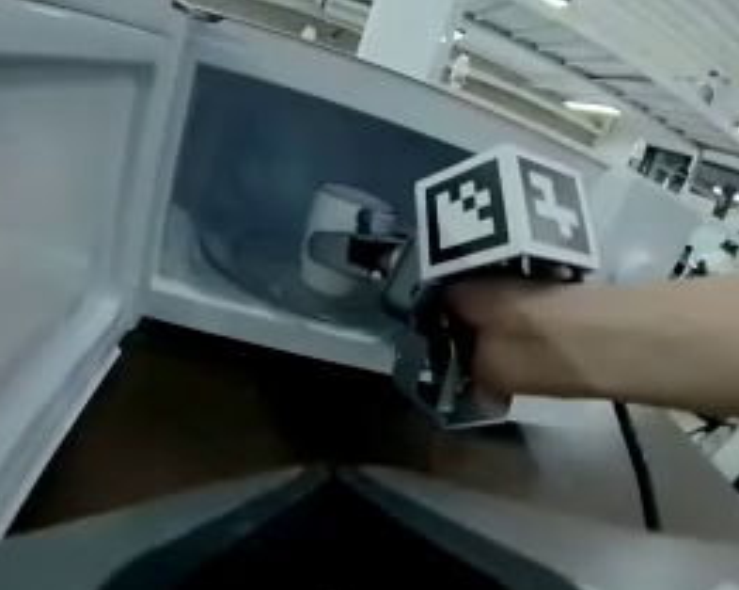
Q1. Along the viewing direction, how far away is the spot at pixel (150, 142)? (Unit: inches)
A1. Looks like 9.1 in.

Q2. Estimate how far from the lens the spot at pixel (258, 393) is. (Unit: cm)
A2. Approximately 31.1 cm.

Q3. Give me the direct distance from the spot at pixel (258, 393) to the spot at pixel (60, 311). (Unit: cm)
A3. Close to 15.3 cm.

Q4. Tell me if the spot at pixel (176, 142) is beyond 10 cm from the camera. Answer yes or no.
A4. Yes.

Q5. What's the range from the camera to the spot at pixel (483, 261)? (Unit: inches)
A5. About 8.8 in.

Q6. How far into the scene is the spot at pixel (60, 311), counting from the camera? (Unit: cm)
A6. I'd estimate 20.2 cm.

